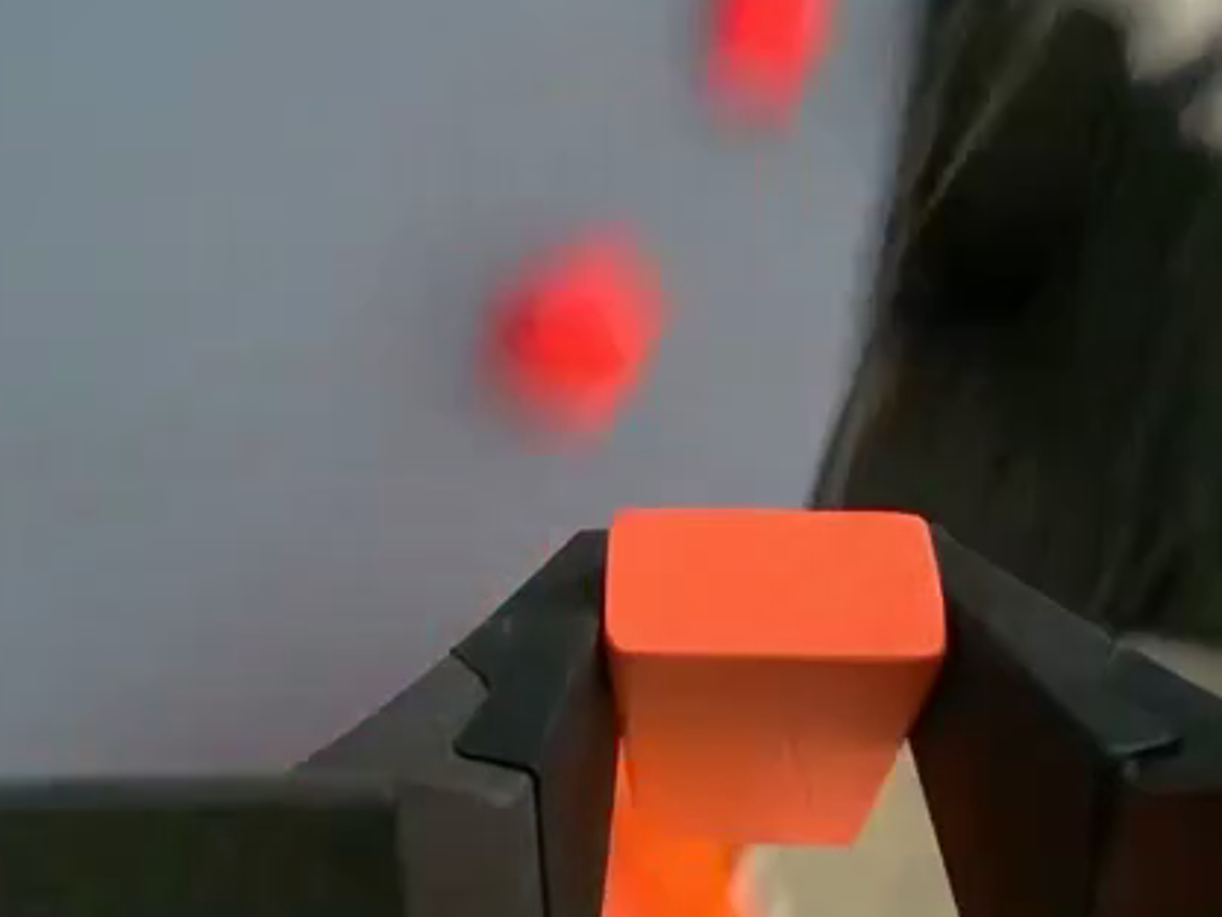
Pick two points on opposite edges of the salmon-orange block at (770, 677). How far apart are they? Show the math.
True span ≈ 2.7 cm
Opposite edges: (615, 677), (935, 677)
Span in the image = 935 - 615 = 320 px
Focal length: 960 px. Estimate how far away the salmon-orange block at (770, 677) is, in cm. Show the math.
Distance from the camera = focal length × true span / span in the image = 960 × 2.7 / 320 = 8.1 cm
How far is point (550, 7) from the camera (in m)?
0.248
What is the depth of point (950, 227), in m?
0.337
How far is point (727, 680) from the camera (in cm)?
7.9
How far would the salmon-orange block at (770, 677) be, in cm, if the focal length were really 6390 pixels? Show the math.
Distance from the camera = focal length × true span / span in the image = 6390 × 2.7 / 320 = 53.9 cm
